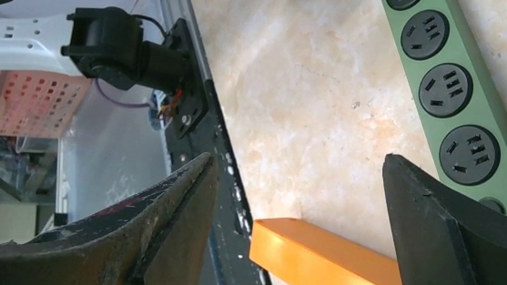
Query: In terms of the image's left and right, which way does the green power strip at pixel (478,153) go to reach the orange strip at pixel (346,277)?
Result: Left
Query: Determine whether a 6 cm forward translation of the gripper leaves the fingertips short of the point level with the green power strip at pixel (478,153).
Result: No
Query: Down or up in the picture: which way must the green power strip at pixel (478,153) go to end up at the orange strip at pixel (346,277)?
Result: Down
